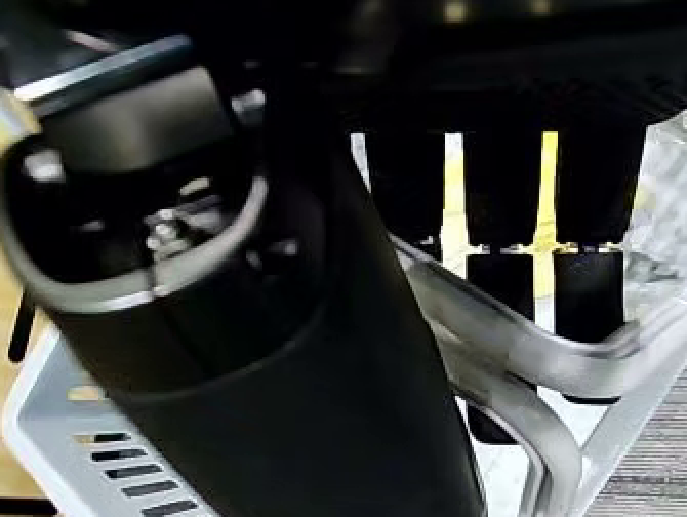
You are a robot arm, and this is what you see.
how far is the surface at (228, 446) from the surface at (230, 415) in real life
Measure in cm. 0.5 cm
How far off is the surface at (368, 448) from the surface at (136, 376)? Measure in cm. 2.6 cm
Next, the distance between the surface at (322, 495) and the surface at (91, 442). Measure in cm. 31.7 cm
